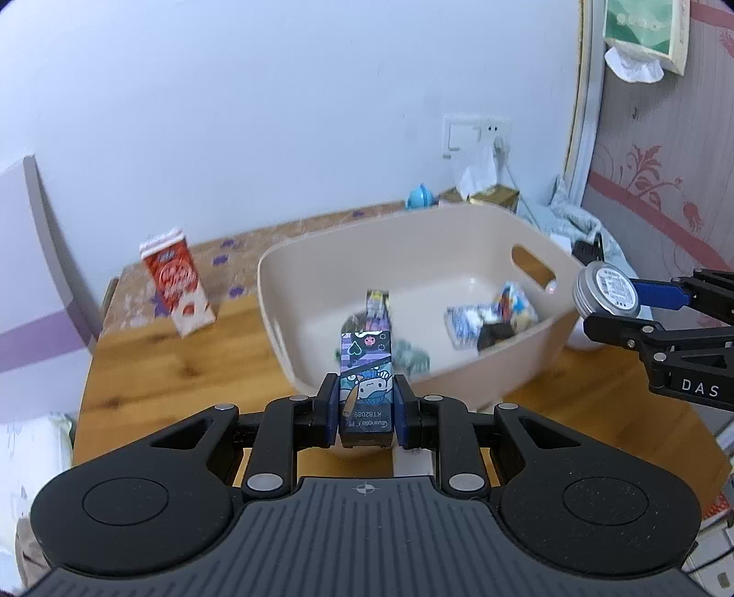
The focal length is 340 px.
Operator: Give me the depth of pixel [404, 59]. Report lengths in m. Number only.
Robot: 0.49
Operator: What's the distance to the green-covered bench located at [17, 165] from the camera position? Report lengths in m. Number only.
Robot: green-covered bench not found
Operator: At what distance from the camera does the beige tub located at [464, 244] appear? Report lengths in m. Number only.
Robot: 0.43
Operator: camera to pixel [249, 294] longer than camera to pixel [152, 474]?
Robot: yes
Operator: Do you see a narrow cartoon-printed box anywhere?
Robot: yes
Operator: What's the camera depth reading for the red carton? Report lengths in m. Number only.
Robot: 0.36
